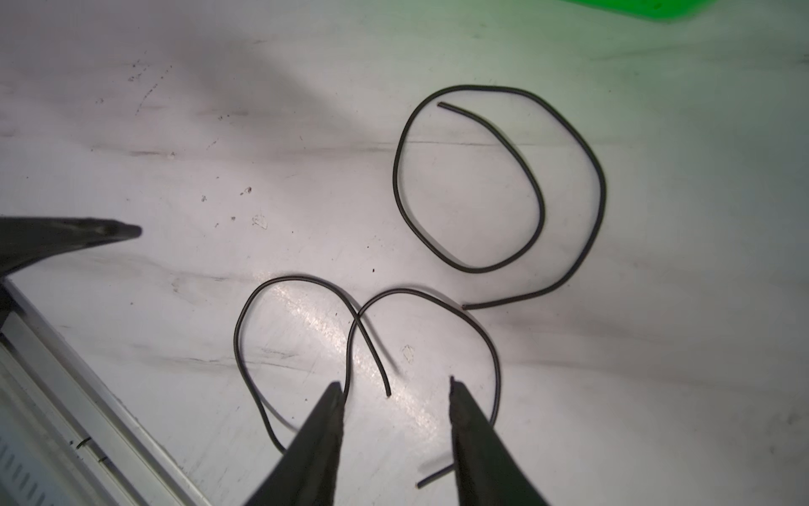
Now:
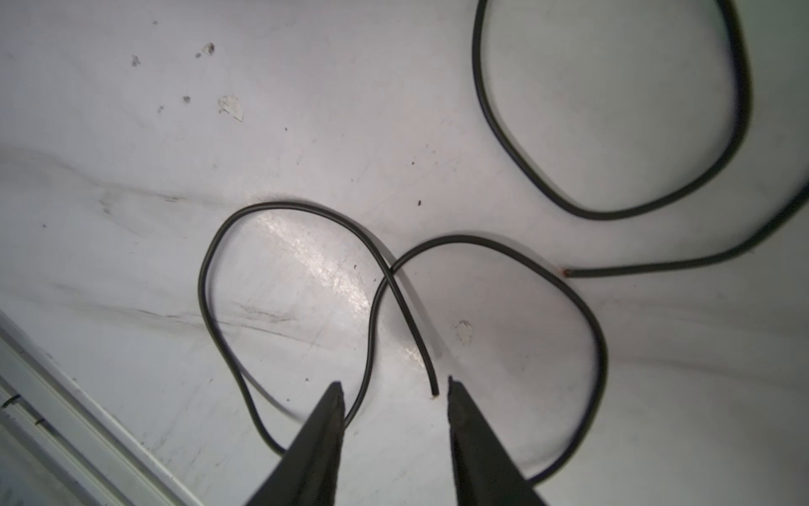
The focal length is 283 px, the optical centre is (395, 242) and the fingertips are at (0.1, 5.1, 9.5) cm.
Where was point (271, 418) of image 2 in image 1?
[281, 433]
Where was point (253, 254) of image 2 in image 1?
[271, 312]
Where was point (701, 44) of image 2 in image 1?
[513, 175]
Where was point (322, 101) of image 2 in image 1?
[314, 215]
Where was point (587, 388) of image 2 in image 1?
[492, 385]
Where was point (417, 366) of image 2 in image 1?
[380, 381]
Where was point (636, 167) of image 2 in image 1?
[493, 240]
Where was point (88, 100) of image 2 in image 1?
[171, 222]
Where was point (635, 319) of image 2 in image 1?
[512, 334]
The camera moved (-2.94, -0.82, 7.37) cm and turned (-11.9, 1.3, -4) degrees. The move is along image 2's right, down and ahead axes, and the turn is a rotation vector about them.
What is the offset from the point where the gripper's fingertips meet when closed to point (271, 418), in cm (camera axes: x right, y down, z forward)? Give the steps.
In image 1: (281, 433)
Lens distortion: small
With the camera's turn undone = (281, 433) rotated by (11.9, -1.3, 4) degrees = (276, 351)
Parallax in y = 351 − 418 = -67 px
Pixels from centre = 351 − 242 = 109 px
Depth = (focal length × move down − pixels from centre × move ahead) ÷ parallax = (283 × (-0.82) − 109 × 7.37) ÷ (-67) = (-232.06 − 803.33) ÷ (-67) = -1035.39 ÷ (-67) = 15.5 cm
Right of the camera ≈ -6.8 cm
Down from the camera ≈ 9.0 cm
From the fingertips = (right, down, depth) − fingertips = (-6.8, 9.0, 15.5) − (0.1, 5.1, 9.5) = (-6.9, 3.9, 6.0) cm
Between the fingers? no
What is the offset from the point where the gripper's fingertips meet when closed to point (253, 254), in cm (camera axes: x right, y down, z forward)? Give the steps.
In image 1: (271, 312)
Lens distortion: small, but non-square pixels can throw off triangulation
Estimated depth ≈ 13.4 cm
Right of the camera = (x − centre x) × depth ÷ focal length = (253 − 395) × 13.4 ÷ 283 = -6.7 cm
Down from the camera = (y − centre y) × depth ÷ focal length = (254 − 242) × 13.4 ÷ 283 = 0.6 cm
From the fingertips = (right, down, depth) − fingertips = (-6.7, 0.6, 13.4) − (0.1, 5.1, 9.5) = (-6.8, -4.5, 3.9) cm
Between the fingers? no
